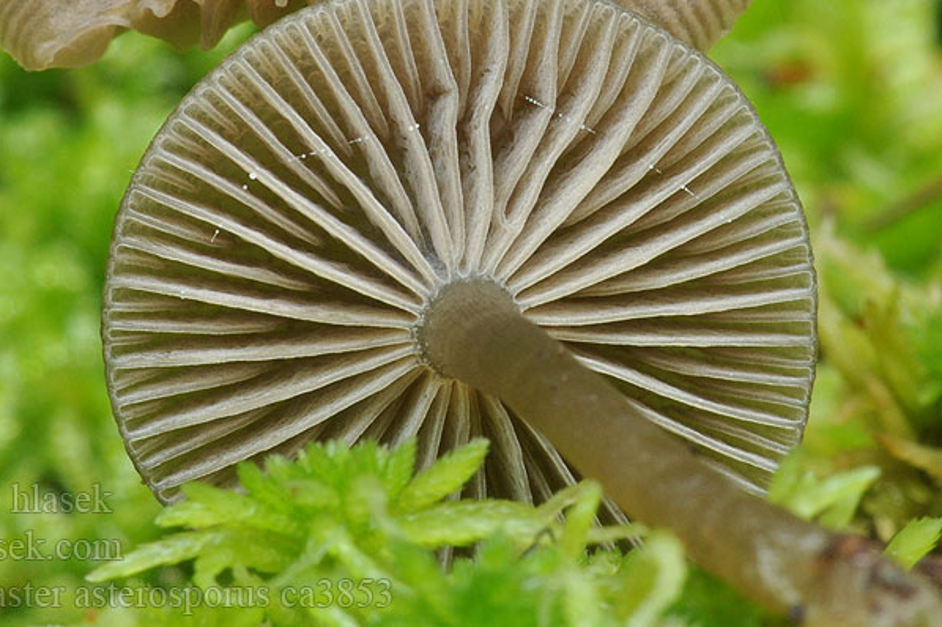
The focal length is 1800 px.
How far is the brown mushroom cap near column 449, row 199 from the spot at column 706, row 490?
0.5 inches

How far is the spot at column 421, row 229 from the spot at column 426, row 393?
0.2 inches

What is the distance between the camera and the spot at column 421, row 229?
A. 2.1 inches
B. 3.7 inches
A

From the camera, how far is the brown mushroom cap near column 449, row 199?
A. 2.0 inches
B. 1.2 inches
A

Can you tell how far the spot at column 164, row 364 is from the camera?
A. 1.1 inches
B. 2.0 inches
C. 0.6 inches
B

Say whether the spot at column 706, row 490 is located less than 4 inches from the camera that shot this.
A. No
B. Yes
B

For this image, determine the depth of the spot at column 426, row 393.
A. 2.1 inches
B. 3.3 inches
C. 5.1 inches
D. 8.0 inches
A

